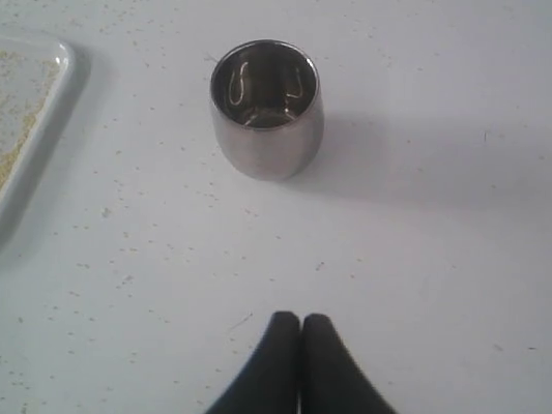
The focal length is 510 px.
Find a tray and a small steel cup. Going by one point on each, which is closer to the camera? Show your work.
Tray: pixel (22, 67), depth ≈ 42.1 cm
Small steel cup: pixel (266, 106), depth ≈ 36.6 cm
Comparison: 36.6 < 42.1
Answer: small steel cup
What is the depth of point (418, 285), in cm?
33.7
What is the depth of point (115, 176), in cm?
37.9
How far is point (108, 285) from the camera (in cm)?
34.5
